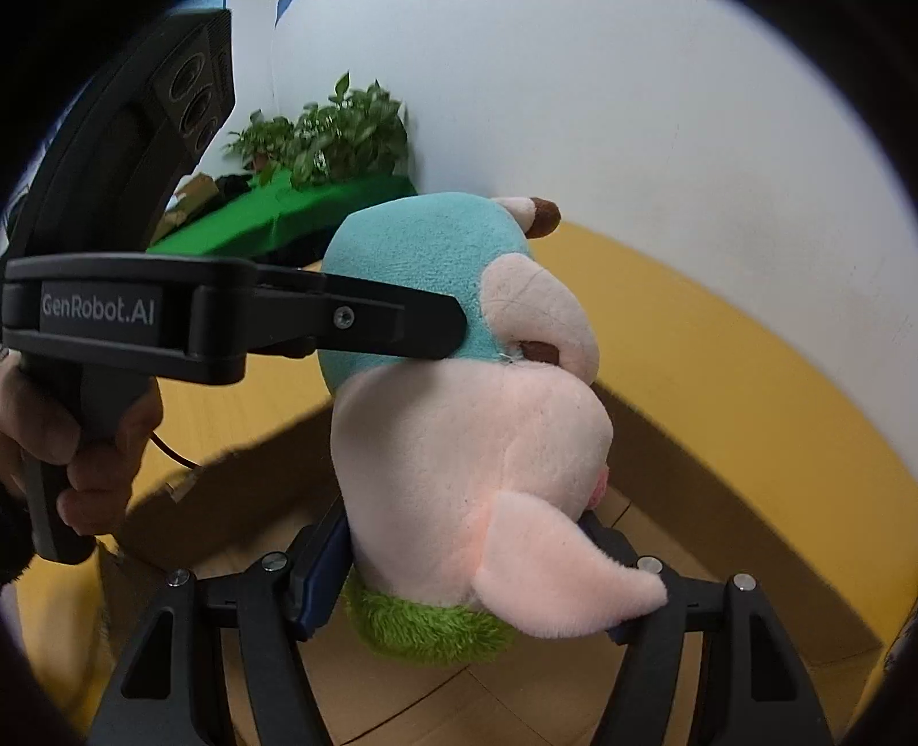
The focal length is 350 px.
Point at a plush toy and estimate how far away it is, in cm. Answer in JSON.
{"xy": [471, 454], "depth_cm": 9.2}
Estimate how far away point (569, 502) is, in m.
0.09
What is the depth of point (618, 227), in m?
0.59
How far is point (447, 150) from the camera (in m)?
0.78
